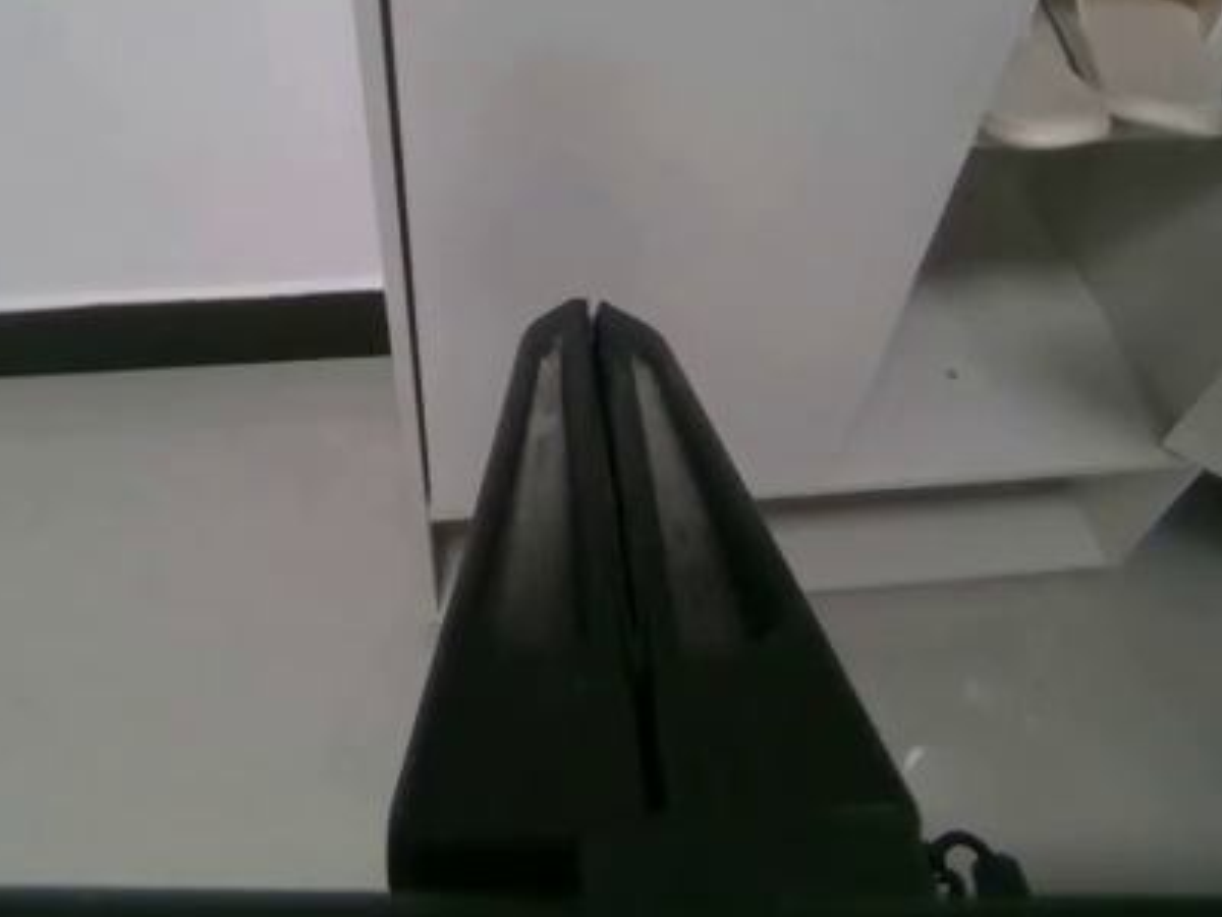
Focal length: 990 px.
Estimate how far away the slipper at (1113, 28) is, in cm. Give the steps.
Physical size ≈ 8.2 cm
Edge pixels: (1056, 24), (1211, 36)
Size in pixels = √((1211 - 1056)² + (36 - 24)²) = 155 px
Depth = focal length × physical size / size in pixels = 990 × 8.2 / 155 = 52.4 cm
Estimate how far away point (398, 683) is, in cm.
63.2
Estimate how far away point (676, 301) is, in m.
0.44
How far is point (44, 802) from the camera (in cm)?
58.3
